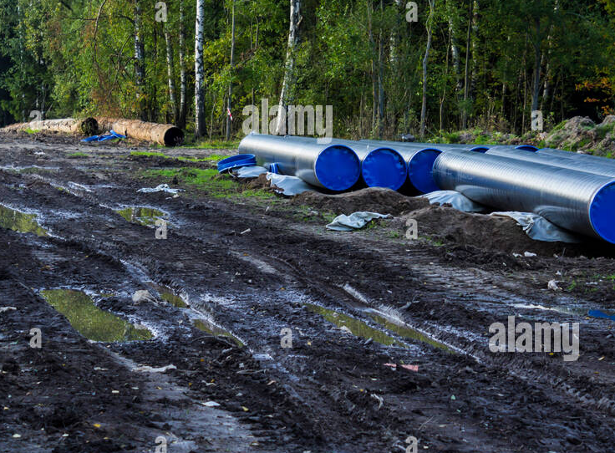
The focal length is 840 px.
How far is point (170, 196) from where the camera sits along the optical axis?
55.1 feet

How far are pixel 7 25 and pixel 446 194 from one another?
42509mm

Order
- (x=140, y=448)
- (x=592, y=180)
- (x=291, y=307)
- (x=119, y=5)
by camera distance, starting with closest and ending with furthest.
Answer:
(x=140, y=448) < (x=291, y=307) < (x=592, y=180) < (x=119, y=5)

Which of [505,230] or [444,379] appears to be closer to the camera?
[444,379]

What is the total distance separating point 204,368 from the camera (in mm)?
6467

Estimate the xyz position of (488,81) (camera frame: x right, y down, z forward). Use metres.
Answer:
(7.67, -6.15, 35.22)

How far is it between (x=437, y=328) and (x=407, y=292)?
4.76 ft

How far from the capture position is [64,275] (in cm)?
974

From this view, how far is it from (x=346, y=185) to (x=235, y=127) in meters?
18.2

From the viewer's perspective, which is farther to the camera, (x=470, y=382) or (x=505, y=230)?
(x=505, y=230)

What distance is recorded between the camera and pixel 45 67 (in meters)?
50.6

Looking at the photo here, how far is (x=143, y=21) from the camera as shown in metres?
34.3

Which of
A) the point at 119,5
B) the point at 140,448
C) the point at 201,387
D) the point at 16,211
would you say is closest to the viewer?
the point at 140,448

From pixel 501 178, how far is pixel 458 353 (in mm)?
6783

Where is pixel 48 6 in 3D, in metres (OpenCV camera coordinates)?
(-12.32, -10.47, 38.82)

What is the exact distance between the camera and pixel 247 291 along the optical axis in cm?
916

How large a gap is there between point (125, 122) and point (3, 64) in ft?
108

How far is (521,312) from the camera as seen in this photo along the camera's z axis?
8452 mm

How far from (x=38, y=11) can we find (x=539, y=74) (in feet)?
78.1

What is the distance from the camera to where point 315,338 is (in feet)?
24.2

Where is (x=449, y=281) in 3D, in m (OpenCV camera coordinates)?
(1.65, 0.63, 9.84)

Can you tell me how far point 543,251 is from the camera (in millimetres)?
11875

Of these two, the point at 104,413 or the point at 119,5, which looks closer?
the point at 104,413
